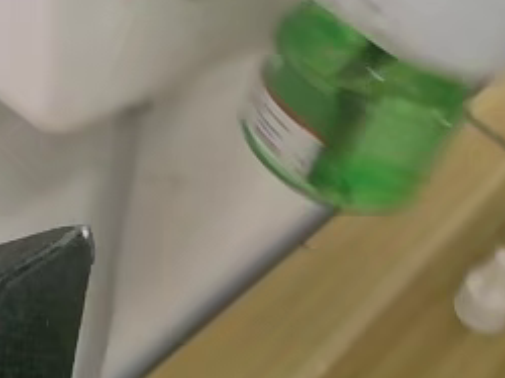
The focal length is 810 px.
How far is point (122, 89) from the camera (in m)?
0.173
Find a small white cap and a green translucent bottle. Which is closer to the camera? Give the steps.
Small white cap: at (487, 296), depth: about 37.8 cm
Green translucent bottle: at (344, 118), depth: about 15.7 cm
Depths: 15.7 < 37.8
Closer: green translucent bottle
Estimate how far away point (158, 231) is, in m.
0.285
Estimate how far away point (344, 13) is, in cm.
14.3
